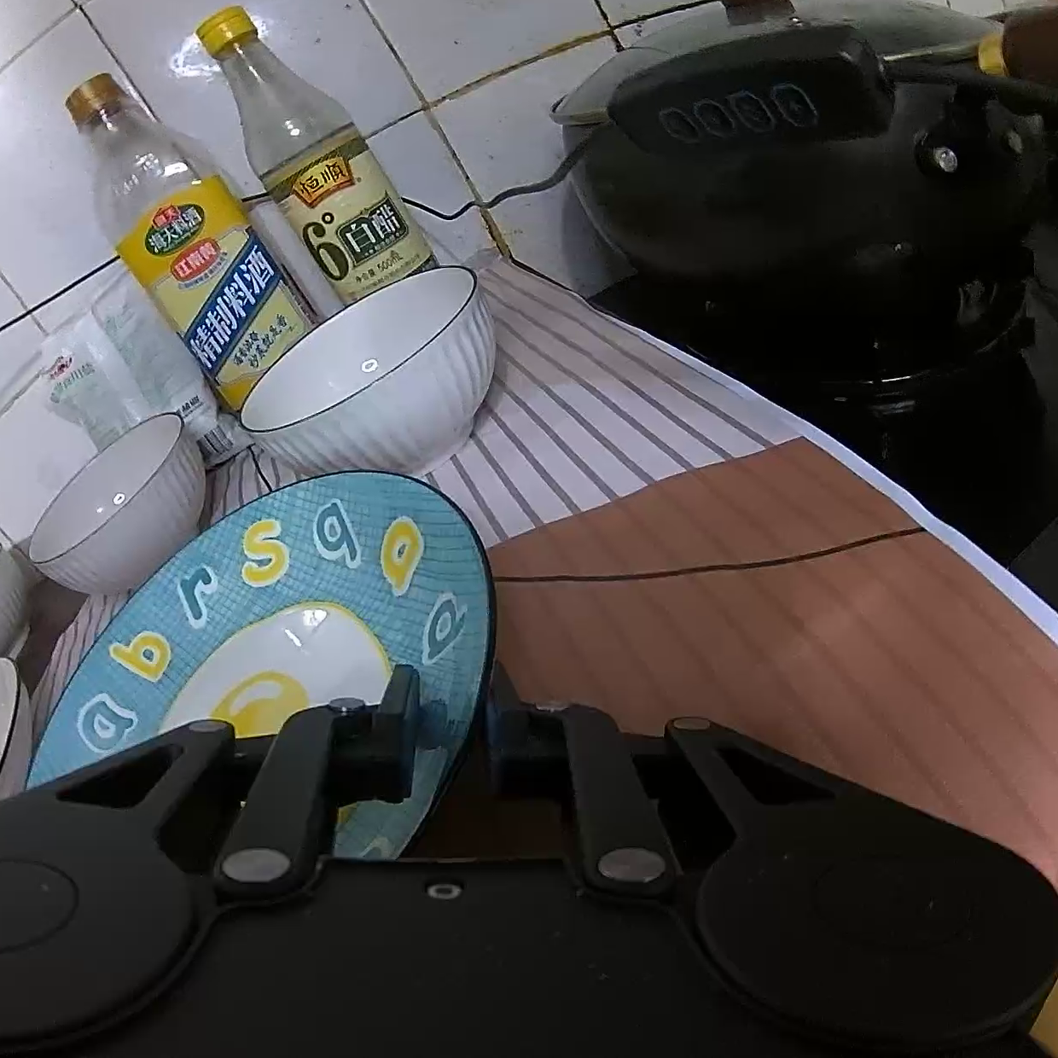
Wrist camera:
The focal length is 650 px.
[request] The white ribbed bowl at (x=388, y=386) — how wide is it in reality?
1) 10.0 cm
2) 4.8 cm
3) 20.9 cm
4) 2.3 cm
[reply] 1
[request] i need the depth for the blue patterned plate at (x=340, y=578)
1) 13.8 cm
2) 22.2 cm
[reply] 2
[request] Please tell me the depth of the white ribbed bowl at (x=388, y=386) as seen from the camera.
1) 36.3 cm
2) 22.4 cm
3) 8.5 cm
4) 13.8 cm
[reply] 2
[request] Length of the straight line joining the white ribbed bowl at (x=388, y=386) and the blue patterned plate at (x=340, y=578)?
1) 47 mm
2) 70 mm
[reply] 2
